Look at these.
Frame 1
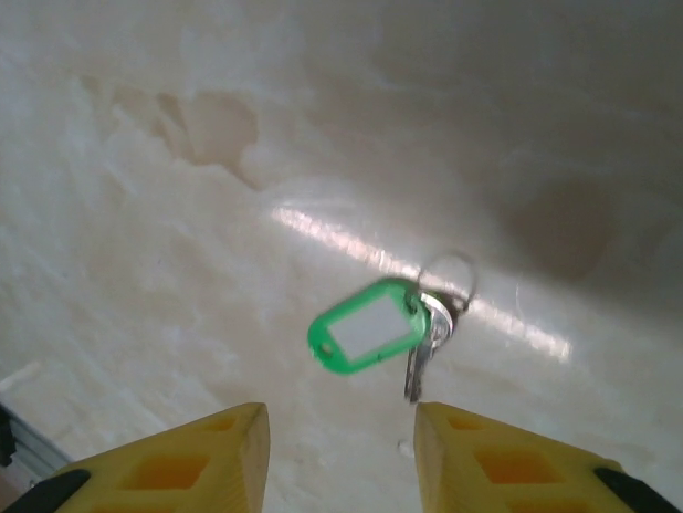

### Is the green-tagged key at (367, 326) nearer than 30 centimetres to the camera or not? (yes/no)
yes

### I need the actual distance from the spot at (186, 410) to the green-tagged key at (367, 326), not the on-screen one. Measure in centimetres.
12

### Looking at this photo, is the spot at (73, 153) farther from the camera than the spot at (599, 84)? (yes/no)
yes

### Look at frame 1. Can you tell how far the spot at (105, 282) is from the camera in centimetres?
20

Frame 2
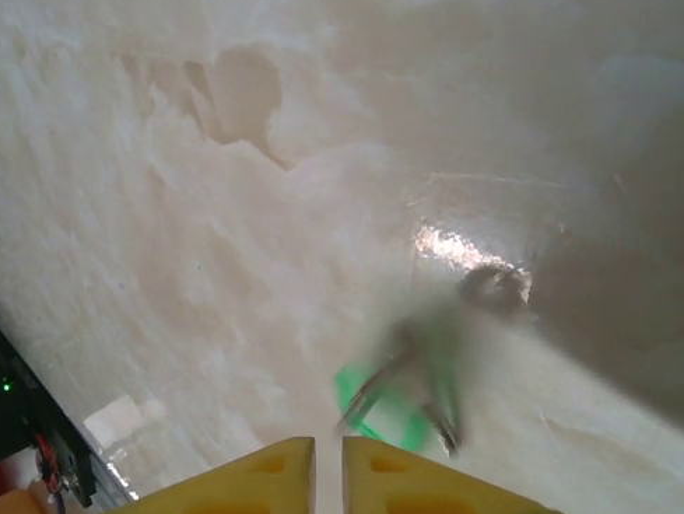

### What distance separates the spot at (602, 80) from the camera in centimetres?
8

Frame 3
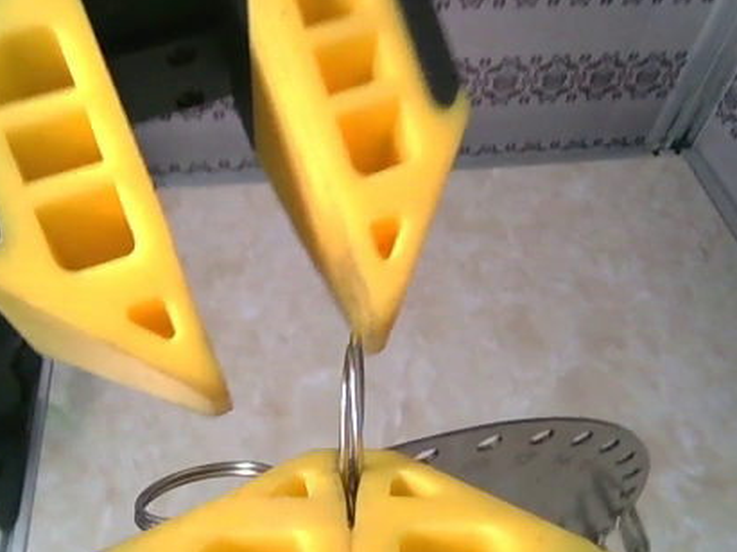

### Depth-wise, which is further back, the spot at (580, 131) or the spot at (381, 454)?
spot at (580, 131)

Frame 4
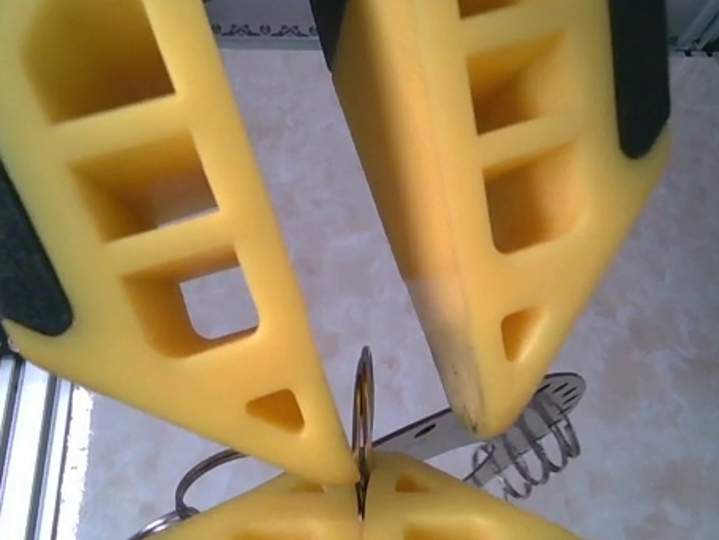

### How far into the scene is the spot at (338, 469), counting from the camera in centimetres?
7

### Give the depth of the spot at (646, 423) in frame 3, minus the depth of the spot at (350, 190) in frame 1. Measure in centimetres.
51

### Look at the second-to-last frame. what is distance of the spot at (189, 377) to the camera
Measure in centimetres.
9

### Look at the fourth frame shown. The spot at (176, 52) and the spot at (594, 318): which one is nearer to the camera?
spot at (176, 52)

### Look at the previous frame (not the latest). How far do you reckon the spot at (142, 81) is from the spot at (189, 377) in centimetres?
8

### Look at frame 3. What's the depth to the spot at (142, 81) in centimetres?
14

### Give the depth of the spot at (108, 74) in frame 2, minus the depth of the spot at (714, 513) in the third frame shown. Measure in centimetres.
-41

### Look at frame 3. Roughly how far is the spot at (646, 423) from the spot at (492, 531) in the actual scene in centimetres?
62

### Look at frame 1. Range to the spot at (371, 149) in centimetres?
12

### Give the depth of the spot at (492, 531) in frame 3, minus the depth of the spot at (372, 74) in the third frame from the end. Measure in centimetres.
-4

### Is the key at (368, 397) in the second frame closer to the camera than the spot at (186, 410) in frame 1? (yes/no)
yes

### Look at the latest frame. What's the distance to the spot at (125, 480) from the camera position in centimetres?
48

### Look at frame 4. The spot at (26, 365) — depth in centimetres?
51

